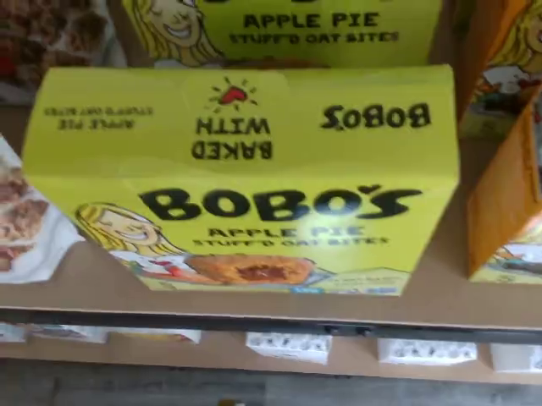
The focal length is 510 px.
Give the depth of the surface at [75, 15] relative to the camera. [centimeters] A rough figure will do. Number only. 31
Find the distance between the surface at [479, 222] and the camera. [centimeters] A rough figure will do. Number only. 28
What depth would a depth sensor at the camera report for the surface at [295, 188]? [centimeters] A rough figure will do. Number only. 18
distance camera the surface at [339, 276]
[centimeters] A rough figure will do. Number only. 27
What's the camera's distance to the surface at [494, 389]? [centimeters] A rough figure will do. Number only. 95
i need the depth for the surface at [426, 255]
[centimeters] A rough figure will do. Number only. 31
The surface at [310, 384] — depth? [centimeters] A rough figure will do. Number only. 98
